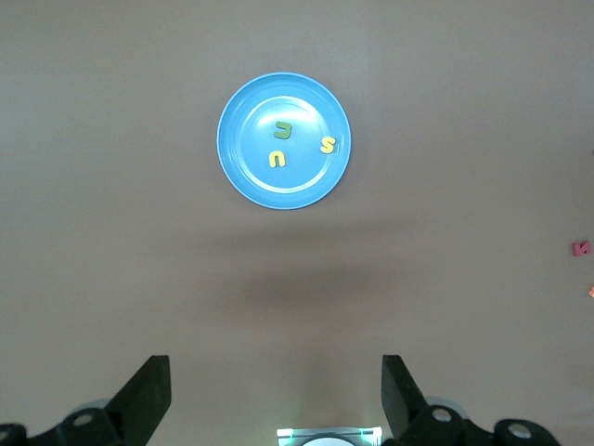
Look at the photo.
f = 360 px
- From fingertips to the blue plate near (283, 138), what's the distance?
A. 35.5 inches B. 16.8 inches
- B.
